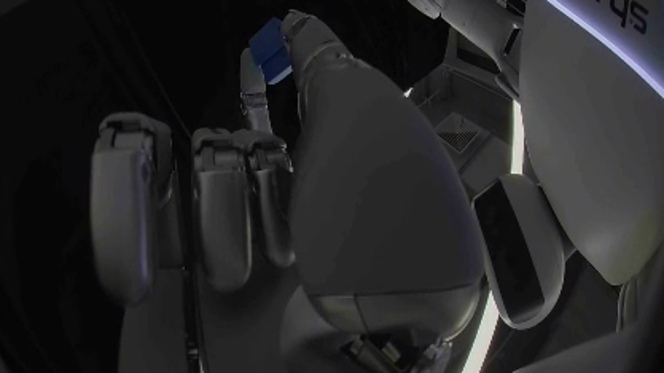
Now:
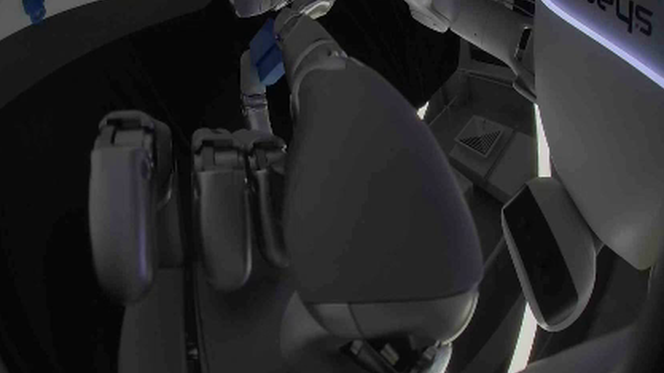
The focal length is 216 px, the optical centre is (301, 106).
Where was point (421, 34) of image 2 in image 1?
[410, 20]
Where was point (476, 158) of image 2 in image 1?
[451, 153]
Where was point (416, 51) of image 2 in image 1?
[403, 36]
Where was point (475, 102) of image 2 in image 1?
[455, 100]
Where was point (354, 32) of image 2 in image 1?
[343, 5]
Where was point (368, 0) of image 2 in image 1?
out of view
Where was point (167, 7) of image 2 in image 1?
out of view
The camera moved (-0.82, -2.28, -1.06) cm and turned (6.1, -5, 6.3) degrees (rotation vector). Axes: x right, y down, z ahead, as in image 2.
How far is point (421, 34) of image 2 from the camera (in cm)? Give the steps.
Same point in image 1: (410, 20)
Lens distortion: too large to triangulate
Estimated depth ≈ 128.9 cm
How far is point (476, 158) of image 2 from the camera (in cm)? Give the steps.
Same point in image 1: (451, 153)
Lens distortion: too large to triangulate
Estimated depth ≈ 226.4 cm
